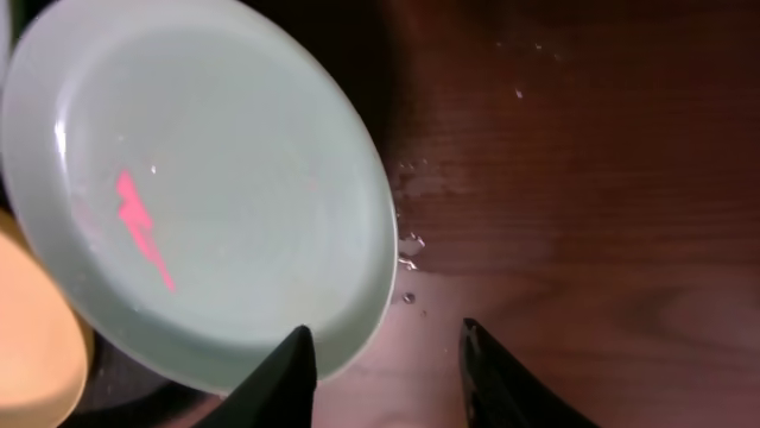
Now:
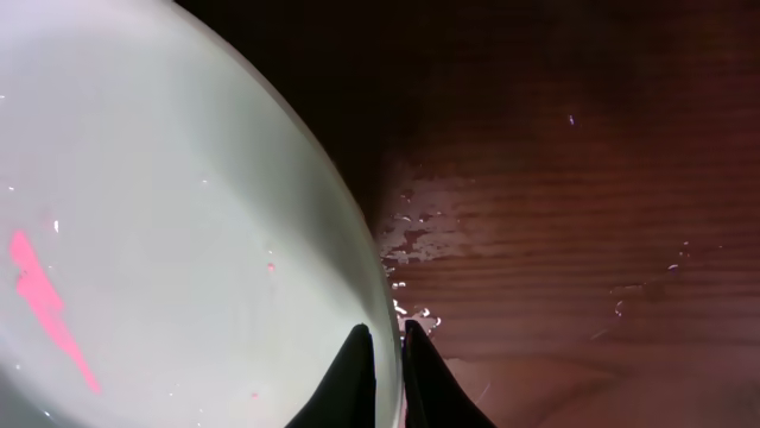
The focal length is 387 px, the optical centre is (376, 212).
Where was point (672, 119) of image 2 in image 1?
[589, 94]
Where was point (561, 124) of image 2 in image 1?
[510, 97]
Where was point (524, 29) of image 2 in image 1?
[484, 29]
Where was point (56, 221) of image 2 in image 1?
[153, 166]
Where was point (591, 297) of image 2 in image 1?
[536, 226]
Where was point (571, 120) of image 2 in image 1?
[519, 94]
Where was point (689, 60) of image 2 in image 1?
[598, 52]
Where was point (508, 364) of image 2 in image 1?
[476, 278]
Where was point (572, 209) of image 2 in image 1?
[521, 159]
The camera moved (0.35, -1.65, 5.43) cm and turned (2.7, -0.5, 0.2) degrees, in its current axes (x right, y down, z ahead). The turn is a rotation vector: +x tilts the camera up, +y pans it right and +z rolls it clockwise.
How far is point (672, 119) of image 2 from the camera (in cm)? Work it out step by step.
In image 1: (589, 94)
Lens distortion: small
With the camera's turn undone = (589, 94) rotated by (-2.7, 0.5, -0.2) degrees = (590, 112)
Disparity in x = 590 − 672 = -82 px
Pixels from centre = 590 − 376 = 214 px
Depth = (focal length × move right − pixels from centre × move ahead) ÷ disparity = (387 × 0.35 − 214 × 5.43) ÷ (-82) = (135.45 − 1162.02) ÷ (-82) = -1026.57 ÷ (-82) = 12.5 cm
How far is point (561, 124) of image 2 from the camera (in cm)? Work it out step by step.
In image 1: (510, 97)
Lens distortion: small
With the camera's turn undone = (510, 97) rotated by (-2.7, 0.5, -0.2) degrees = (512, 116)
Disparity in x = 512 − 561 = -49 px
Pixels from centre = 512 − 376 = 136 px
Depth = (focal length × move right − pixels from centre × move ahead) ÷ disparity = (387 × 0.35 − 136 × 5.43) ÷ (-49) = (135.45 − 738.48) ÷ (-49) = -603.03 ÷ (-49) = 12.3 cm
